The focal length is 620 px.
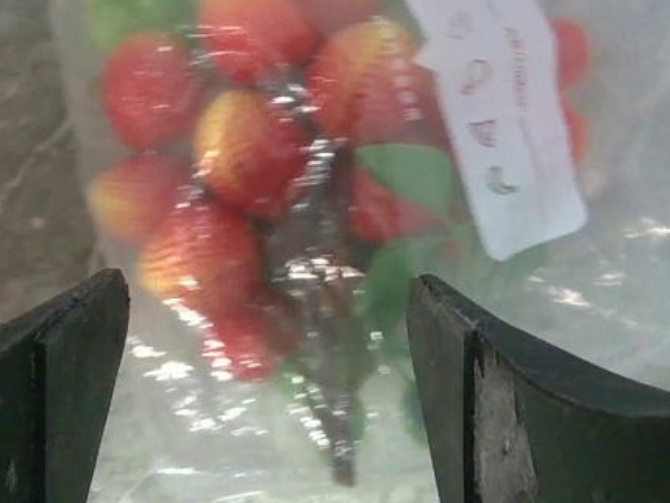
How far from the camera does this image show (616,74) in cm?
23.9

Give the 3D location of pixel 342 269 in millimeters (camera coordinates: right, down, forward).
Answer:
(2, 5, 185)

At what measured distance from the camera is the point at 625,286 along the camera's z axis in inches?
9.43

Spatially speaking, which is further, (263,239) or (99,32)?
(99,32)

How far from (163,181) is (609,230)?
167 millimetres

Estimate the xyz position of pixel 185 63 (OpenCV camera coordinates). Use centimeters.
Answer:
(-4.8, -6.1, 19.1)

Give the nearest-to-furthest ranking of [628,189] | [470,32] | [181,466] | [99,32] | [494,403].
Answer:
[494,403], [470,32], [99,32], [628,189], [181,466]

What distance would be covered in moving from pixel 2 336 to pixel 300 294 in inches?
4.00

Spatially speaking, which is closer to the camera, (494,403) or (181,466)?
(494,403)

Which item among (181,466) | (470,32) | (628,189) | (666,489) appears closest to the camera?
(666,489)

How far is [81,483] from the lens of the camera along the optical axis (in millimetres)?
114

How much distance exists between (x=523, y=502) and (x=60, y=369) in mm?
74

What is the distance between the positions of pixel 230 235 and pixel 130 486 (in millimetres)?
153

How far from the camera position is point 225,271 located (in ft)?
0.612

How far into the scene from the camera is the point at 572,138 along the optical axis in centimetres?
19.6

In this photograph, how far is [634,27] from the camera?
0.238m

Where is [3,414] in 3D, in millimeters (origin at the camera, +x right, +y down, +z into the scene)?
(-45, 22, 82)

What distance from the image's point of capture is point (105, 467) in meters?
0.276

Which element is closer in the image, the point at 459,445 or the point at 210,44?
the point at 459,445

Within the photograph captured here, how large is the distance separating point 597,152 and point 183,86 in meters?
0.158

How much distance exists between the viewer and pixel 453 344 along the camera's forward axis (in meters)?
0.113

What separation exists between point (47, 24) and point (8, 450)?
254 mm

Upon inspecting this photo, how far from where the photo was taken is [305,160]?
0.178 metres
